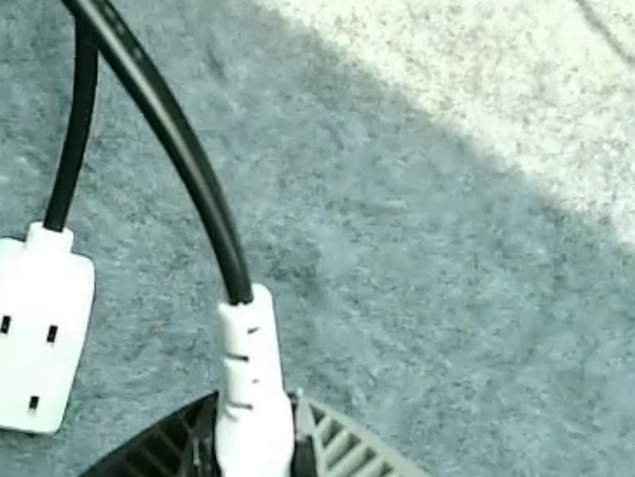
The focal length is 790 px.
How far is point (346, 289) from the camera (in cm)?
24.5
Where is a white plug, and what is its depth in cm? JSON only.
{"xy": [252, 476], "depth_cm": 11.7}
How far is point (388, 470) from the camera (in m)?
0.108
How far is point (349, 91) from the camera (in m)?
0.229
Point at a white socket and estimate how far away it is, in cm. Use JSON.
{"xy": [25, 331], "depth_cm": 20.7}
